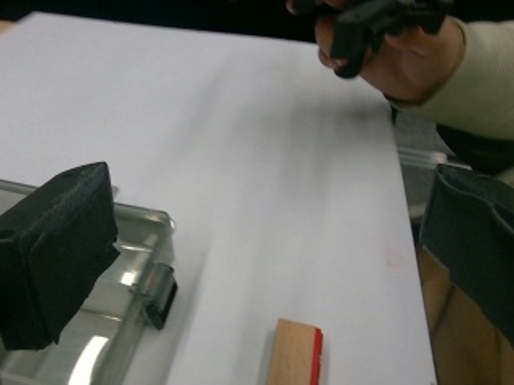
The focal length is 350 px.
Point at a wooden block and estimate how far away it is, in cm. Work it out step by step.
Position in the image: (297, 347)
Edges: (274, 351), (320, 357)
Size in the image = √((320 - 274)² + (357 - 351)²) = 46 px
Actual size ≈ 2.4 cm
Depth = focal length × actual size / size in the image = 350 × 2.4 / 46 = 18.3 cm
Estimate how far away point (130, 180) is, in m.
0.280
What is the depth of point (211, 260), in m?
0.229
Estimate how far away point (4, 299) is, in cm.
6.2
